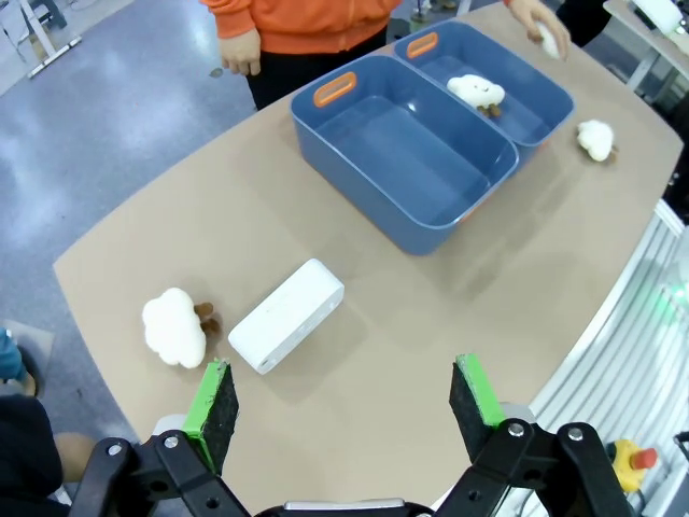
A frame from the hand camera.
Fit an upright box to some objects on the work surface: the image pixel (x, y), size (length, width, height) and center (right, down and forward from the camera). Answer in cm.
1. white rectangular box: [298, 306]; [13.1, 5.4, 7.2]; [-6.2, 7.2, 43.8] cm
2. blue plastic bin: [415, 159]; [28.7, 21.4, 9.2]; [7.3, -16.0, 53.3] cm

